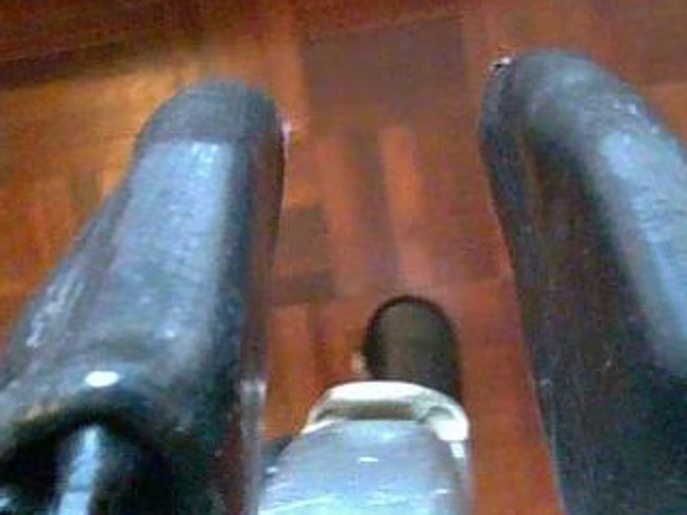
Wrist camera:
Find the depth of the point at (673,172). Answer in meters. 0.066 m
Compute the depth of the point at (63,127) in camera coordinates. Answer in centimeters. 70.2 cm
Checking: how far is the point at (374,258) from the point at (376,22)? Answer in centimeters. 18.4 cm
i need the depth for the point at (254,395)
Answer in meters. 0.067 m
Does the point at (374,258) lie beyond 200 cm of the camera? No
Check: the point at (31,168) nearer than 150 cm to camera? Yes
